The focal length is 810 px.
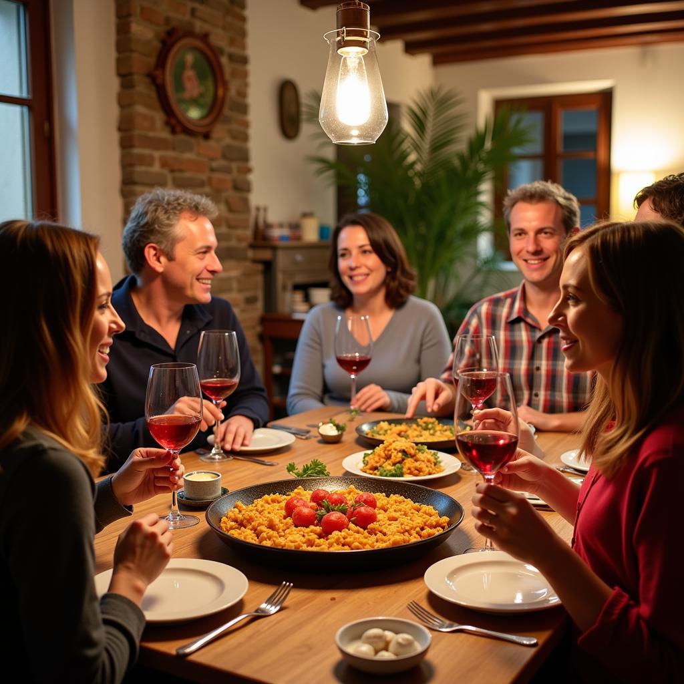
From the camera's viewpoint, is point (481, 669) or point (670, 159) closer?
point (481, 669)

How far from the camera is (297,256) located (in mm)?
5273

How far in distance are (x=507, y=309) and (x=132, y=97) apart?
235cm

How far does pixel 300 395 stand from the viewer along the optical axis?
3162 millimetres

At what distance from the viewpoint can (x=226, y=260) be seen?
483cm

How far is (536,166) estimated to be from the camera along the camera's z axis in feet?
24.7

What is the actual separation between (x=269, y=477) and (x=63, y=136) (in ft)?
8.89

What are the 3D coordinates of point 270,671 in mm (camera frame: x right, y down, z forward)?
(-92, 422, 1030)

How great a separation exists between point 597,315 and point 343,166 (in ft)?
14.4

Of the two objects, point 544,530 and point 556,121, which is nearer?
point 544,530

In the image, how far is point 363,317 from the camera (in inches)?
100.0

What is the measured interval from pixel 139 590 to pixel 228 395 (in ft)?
3.06

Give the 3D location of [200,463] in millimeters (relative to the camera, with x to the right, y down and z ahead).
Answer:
(-358, 309, 2043)

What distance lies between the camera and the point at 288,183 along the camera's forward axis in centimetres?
556

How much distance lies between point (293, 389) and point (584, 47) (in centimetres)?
483

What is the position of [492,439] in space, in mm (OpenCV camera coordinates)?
(233, 151, 1248)

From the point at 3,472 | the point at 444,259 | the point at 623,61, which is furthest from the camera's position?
the point at 623,61

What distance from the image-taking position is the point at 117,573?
3.85 ft

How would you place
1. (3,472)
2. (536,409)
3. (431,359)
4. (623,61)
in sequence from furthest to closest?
1. (623,61)
2. (431,359)
3. (536,409)
4. (3,472)

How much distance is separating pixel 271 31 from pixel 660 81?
3328 millimetres

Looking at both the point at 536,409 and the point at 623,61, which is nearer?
the point at 536,409

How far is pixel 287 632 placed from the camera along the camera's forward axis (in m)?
1.14

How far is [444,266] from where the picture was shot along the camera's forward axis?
5.89 metres
